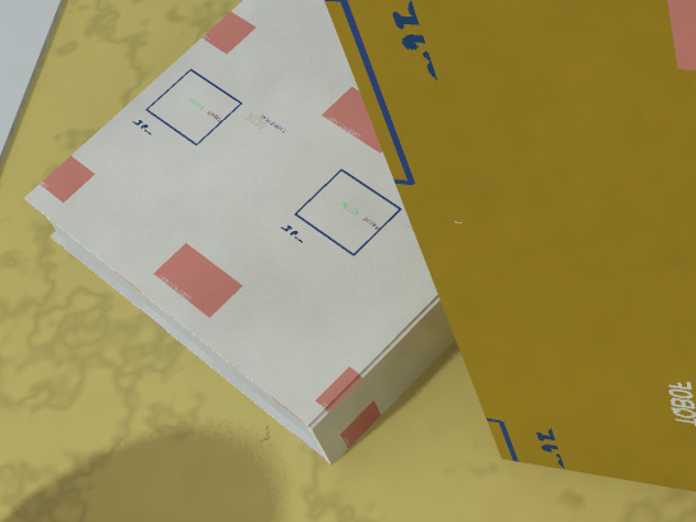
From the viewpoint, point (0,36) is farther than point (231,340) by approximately 12 cm.
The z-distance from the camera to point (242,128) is 48 cm.
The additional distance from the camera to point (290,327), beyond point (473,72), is 14 cm.
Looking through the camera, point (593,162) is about 30 cm away.
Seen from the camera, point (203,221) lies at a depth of 46 cm.
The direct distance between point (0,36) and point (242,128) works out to 12 cm.
